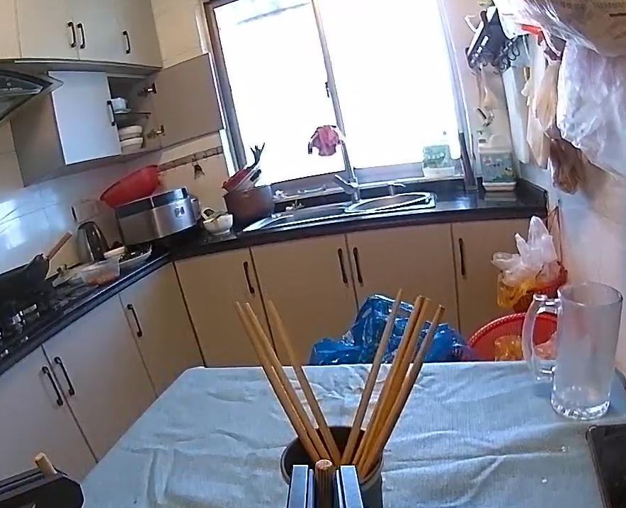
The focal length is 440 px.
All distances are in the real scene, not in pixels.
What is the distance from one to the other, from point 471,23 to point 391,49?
2.144 feet

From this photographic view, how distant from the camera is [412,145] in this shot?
6.569 feet

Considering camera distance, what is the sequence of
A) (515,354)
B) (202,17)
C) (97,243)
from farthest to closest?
(202,17) → (97,243) → (515,354)

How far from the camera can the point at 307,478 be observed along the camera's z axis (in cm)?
10.2

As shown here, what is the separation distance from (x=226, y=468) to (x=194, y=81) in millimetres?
2049

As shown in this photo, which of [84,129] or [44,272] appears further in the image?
[84,129]

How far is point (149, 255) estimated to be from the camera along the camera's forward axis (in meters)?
1.669

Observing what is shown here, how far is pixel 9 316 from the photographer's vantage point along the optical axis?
1.128 metres

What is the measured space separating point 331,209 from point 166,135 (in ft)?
3.302

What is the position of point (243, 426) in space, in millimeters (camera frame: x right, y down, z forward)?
(-94, 227, 542)

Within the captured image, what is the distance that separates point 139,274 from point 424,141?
4.514ft

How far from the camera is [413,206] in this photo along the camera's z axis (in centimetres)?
153.0

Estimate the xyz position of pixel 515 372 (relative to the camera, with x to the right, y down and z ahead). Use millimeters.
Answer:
(287, 154, 550)

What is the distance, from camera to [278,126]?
2157mm

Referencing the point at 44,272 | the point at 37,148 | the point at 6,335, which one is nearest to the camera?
the point at 6,335

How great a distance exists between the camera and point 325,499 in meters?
0.106

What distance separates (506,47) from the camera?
136.8 centimetres

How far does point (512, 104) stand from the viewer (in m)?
1.500

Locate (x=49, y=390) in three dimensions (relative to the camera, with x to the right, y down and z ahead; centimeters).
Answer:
(-75.9, 34.5, 103.5)

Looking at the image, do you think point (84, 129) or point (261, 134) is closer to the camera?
point (84, 129)

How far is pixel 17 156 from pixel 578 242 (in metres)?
2.080

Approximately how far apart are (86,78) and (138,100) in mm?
511

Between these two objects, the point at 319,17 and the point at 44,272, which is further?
the point at 319,17
